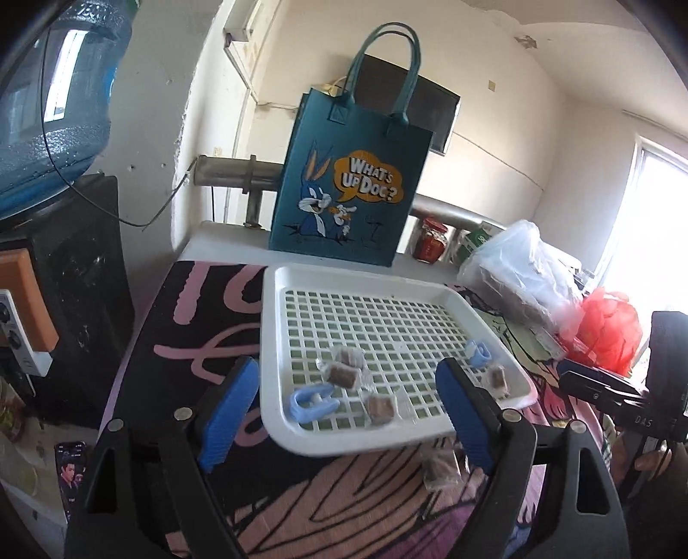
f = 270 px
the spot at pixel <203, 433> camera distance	61 mm
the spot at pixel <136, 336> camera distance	204 mm
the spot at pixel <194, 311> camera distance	265 mm
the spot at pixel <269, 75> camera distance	1067 mm
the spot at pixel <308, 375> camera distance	232 mm
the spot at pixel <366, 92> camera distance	1199 mm
